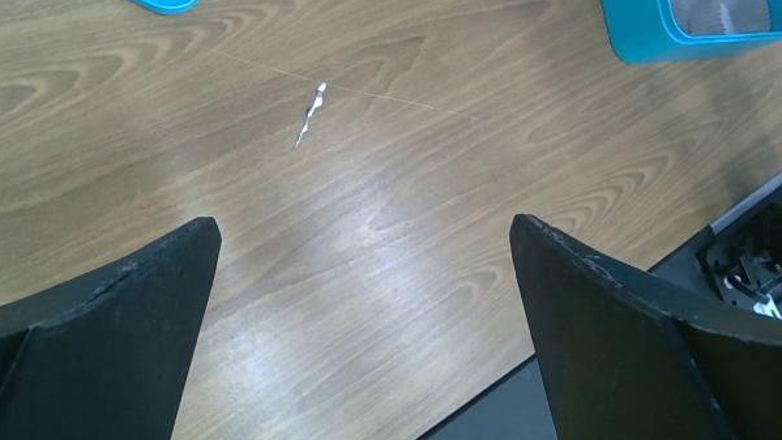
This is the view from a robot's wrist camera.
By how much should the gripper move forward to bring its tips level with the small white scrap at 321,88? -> 18.5 cm
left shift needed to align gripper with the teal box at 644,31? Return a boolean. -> false
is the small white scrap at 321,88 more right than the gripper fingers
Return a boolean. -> false
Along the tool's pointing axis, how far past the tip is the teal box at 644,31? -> 27.8 cm
